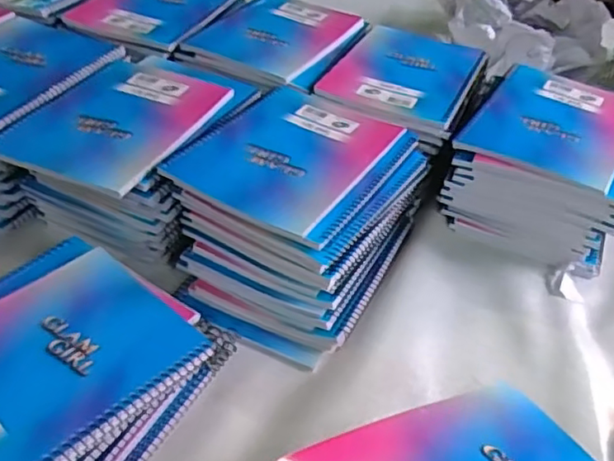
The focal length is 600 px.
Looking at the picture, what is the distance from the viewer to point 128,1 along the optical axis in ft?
2.580

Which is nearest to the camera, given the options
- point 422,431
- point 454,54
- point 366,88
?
point 422,431

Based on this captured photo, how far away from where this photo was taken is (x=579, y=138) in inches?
23.83

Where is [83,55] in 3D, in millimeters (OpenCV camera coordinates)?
(-252, -197, 682)

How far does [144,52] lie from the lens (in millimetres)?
704

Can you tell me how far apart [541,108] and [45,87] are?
52.4 cm

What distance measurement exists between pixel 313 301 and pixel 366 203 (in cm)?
9.7

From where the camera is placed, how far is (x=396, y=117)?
2.029ft

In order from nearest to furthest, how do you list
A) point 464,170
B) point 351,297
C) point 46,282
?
point 46,282
point 351,297
point 464,170

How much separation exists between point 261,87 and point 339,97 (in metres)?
0.087

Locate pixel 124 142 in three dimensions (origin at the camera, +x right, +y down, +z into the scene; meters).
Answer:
(-0.167, -0.080, 0.551)

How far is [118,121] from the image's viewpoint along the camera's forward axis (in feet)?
1.884

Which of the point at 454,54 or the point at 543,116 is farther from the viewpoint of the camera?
the point at 454,54

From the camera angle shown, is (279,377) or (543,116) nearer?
(279,377)

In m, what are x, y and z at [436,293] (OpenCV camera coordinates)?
(0.124, 0.060, 0.577)

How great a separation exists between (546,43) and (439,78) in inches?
11.34

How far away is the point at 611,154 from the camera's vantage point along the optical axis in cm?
58.8

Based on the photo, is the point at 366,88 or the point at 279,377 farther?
the point at 366,88

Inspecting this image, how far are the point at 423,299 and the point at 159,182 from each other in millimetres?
265

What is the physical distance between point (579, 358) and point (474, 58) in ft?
1.238

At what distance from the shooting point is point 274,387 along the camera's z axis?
19.46 inches

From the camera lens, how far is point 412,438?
35.5cm

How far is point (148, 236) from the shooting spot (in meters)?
0.560
